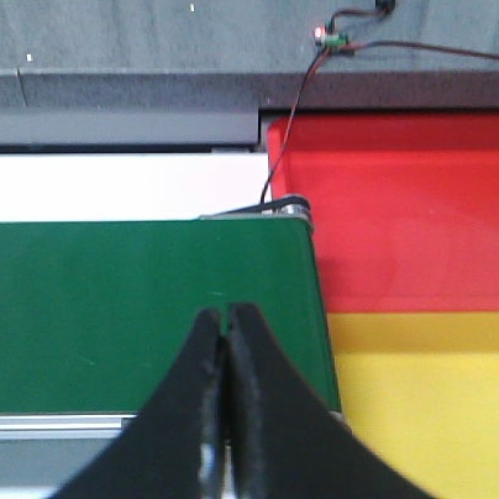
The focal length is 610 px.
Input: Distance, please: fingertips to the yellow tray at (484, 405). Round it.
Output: 32cm
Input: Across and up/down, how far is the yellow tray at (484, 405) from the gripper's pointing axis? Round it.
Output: 16cm to the right, 19cm down
